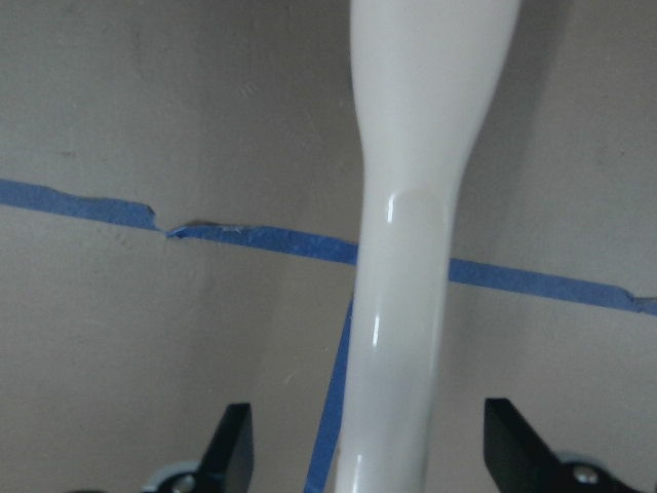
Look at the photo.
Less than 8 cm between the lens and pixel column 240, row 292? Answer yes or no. no
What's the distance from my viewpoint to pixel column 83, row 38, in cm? around 15.2 cm
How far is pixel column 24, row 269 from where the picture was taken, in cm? around 18.4 cm
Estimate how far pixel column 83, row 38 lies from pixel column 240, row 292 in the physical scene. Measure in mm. around 102 mm
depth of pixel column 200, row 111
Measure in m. around 0.161 m
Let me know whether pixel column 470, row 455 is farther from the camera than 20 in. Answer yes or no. no
